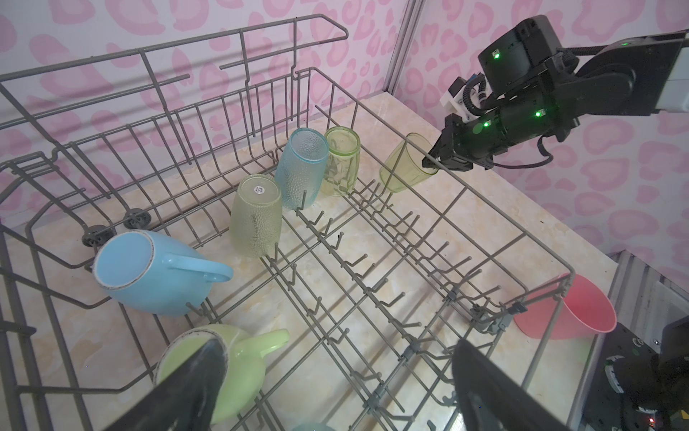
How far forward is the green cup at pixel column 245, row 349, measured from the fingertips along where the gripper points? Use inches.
3.3 inches
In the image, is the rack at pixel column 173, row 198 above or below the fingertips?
Above
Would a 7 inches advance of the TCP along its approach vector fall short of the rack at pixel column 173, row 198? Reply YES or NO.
YES
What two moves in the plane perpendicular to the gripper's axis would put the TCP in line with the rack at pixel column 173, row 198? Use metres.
Left: 0.266 metres, down: 0.069 metres
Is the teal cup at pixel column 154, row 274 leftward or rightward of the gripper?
Left
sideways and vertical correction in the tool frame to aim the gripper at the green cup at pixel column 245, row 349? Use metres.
Left: 0.079 metres, down: 0.110 metres
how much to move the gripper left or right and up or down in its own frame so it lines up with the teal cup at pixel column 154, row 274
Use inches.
Left: 6.9 inches, down: 2.7 inches
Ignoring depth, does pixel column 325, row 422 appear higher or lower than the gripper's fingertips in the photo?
Lower
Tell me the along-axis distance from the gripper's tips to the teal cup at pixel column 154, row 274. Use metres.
0.129 metres
